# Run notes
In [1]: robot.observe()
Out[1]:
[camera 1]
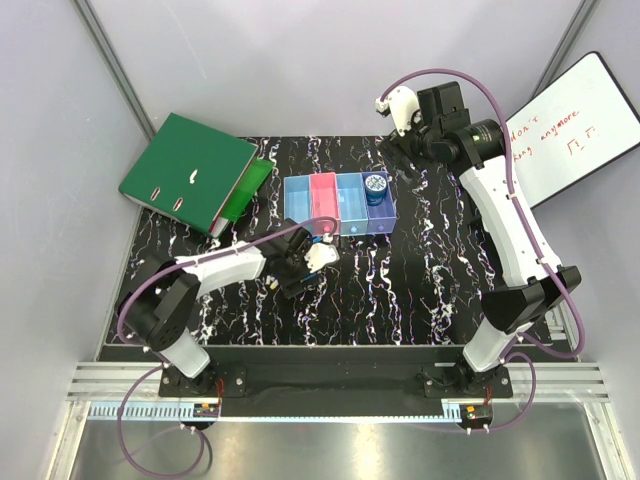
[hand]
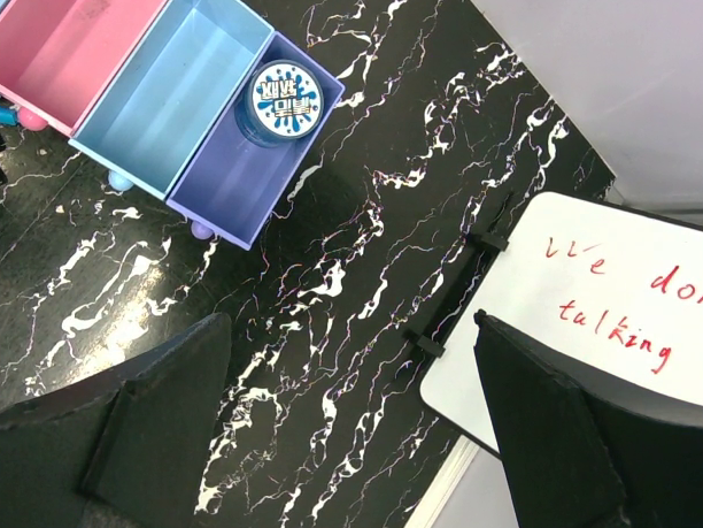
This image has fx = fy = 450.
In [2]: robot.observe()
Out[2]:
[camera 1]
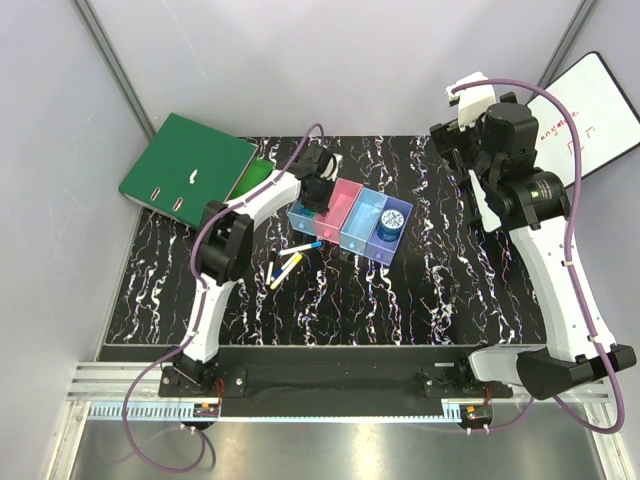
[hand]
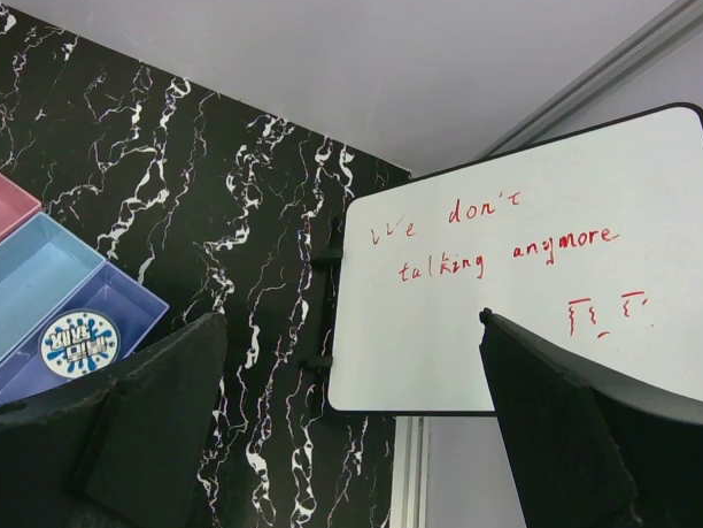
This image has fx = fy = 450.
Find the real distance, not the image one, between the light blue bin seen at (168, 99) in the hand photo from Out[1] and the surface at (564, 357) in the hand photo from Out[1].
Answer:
Best guess: 407 millimetres.
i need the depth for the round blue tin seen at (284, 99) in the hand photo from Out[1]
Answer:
Its depth is about 374 millimetres.
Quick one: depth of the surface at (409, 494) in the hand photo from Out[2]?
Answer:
I'd say 570 millimetres.
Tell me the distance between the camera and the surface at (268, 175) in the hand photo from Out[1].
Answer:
Somewhere near 443 millimetres.
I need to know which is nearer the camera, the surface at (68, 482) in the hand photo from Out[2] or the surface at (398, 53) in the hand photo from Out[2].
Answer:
the surface at (68, 482) in the hand photo from Out[2]
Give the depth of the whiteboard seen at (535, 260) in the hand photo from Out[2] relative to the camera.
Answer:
The whiteboard seen at (535, 260) in the hand photo from Out[2] sits about 457 millimetres away.
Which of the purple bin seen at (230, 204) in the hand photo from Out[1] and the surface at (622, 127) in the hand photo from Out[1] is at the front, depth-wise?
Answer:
The purple bin seen at (230, 204) in the hand photo from Out[1], I think.
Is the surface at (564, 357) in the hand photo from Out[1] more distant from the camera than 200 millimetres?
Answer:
nope
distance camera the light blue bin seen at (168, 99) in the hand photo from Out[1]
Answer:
That's 404 millimetres.
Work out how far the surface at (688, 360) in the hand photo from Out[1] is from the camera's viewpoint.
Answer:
That's 394 millimetres.
